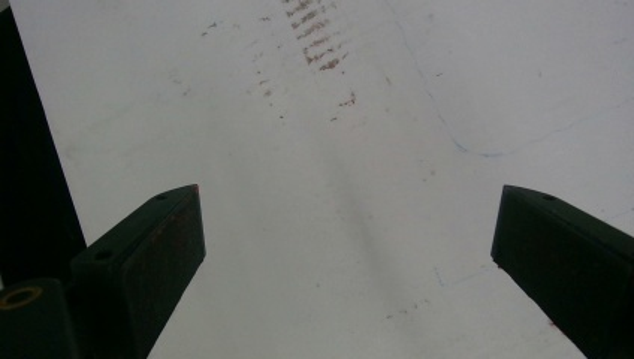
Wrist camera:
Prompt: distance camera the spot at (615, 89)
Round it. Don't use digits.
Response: Twenty-four centimetres

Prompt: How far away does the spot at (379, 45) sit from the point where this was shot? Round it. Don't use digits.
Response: Twenty-six centimetres

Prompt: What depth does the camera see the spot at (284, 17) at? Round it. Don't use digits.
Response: Twenty-six centimetres

